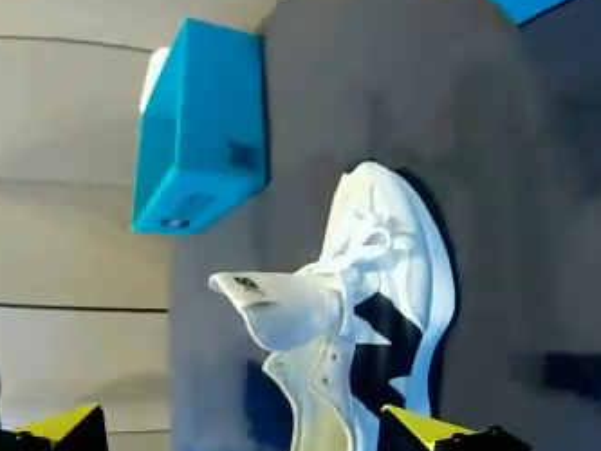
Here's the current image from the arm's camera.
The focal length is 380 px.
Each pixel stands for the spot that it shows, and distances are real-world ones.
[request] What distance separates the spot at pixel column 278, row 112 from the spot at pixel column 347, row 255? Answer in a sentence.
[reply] It's about 34.8 cm.
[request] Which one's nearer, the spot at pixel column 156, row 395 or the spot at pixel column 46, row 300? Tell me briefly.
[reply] The spot at pixel column 46, row 300, it seems.
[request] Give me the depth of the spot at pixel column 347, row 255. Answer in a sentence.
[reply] I'd estimate 26.9 cm.
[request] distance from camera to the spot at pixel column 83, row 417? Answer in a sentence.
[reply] It's 8.2 cm away.
